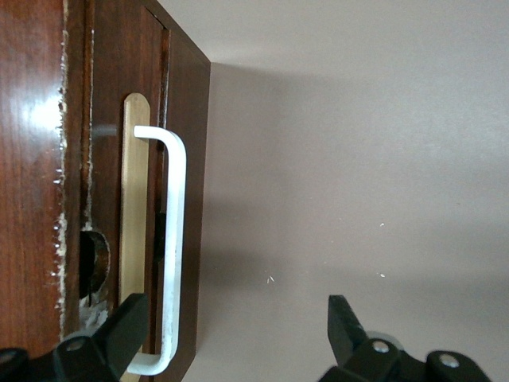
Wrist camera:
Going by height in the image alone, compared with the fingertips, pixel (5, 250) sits higher.
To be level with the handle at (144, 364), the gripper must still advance 1.3 in.
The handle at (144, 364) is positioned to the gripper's left.
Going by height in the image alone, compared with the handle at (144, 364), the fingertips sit higher.
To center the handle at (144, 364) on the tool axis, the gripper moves 2.5 in to the left and 2.1 in down.
